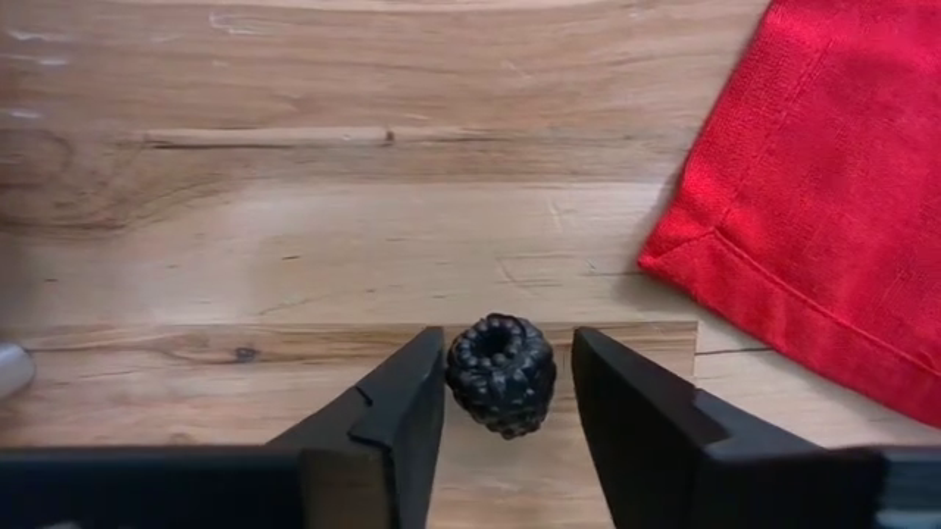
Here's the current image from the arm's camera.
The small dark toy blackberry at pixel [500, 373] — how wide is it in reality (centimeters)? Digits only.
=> 2.5
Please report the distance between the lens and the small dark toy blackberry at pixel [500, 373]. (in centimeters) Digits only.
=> 9.8
